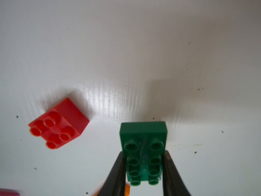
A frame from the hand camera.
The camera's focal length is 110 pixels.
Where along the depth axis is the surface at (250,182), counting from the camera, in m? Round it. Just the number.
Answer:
0.16
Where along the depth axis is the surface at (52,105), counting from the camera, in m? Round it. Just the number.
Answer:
0.12
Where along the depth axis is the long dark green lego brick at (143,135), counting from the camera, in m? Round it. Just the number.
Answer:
0.07
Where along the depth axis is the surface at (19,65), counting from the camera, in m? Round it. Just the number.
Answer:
0.11
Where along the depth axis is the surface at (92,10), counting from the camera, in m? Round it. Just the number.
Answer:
0.09
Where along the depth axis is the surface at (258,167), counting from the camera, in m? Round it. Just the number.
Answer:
0.15
